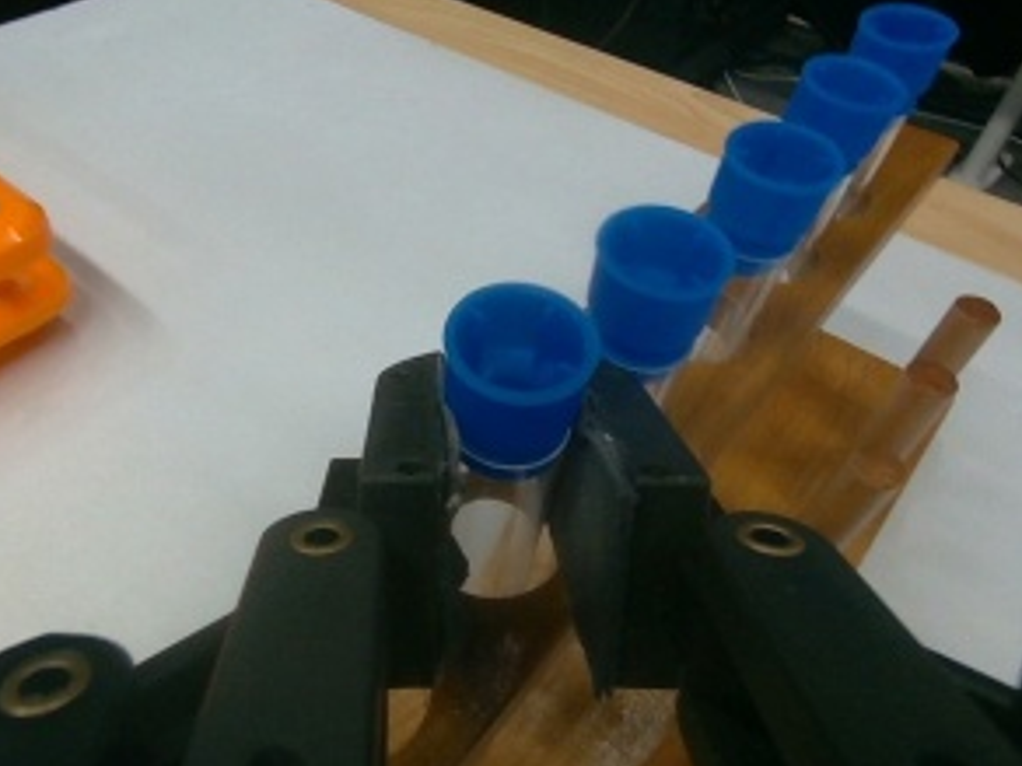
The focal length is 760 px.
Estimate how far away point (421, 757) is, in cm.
8.3
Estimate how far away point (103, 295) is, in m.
0.28
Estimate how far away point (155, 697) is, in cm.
6.2
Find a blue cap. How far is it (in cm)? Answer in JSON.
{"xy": [523, 348], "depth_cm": 8.5}
